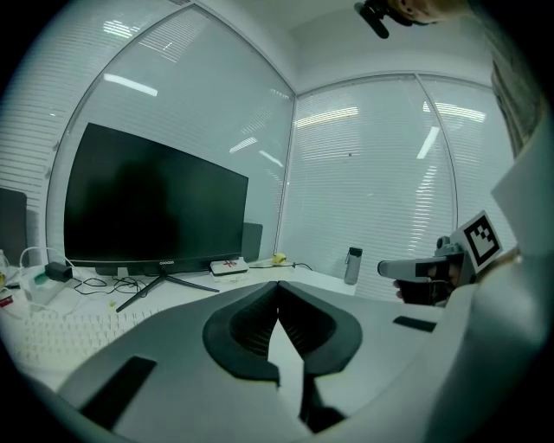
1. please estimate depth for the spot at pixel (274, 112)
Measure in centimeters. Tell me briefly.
The spot at pixel (274, 112) sits about 87.4 centimetres away.
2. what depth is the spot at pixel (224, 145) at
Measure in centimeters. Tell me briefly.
It's roughly 60.9 centimetres from the lens.
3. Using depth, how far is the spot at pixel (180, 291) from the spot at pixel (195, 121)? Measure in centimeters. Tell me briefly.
Looks like 71.1 centimetres.
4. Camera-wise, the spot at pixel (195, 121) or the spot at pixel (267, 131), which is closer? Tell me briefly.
The spot at pixel (195, 121) is nearer.
